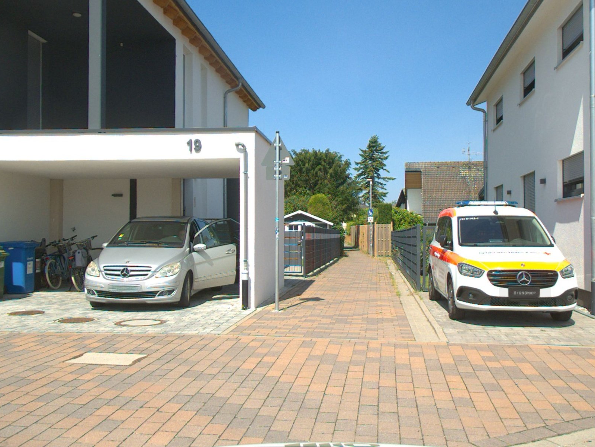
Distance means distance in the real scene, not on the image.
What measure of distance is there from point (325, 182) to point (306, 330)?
3819 cm

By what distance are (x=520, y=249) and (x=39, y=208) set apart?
11.3 m

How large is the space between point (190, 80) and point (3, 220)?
6.16 metres

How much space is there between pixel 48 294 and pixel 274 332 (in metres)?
6.85

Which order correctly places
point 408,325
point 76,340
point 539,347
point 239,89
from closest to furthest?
point 539,347 < point 76,340 < point 408,325 < point 239,89

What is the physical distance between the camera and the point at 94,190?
50.5ft

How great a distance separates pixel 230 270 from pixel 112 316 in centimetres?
267

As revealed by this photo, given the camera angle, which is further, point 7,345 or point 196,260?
point 196,260

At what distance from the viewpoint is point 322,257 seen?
23.6 m

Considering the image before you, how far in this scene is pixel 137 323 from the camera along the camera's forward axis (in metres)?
8.92

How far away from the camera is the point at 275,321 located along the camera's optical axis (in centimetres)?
900

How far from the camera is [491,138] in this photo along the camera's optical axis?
20354 mm

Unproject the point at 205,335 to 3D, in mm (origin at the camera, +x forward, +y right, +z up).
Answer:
(7869, -1200, -1387)

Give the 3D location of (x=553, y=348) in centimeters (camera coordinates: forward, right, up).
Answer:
(708, 302, -140)

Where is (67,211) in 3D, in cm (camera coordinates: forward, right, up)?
(1544, -592, 31)

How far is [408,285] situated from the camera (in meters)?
16.0

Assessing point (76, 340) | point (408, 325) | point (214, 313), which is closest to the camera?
point (76, 340)

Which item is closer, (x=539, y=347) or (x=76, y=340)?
(x=539, y=347)

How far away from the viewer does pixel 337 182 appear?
47.9 meters

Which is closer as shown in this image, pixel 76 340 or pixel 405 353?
pixel 405 353

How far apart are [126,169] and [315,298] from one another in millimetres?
4748

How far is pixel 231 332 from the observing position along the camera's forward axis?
317 inches

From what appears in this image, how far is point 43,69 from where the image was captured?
1512 centimetres
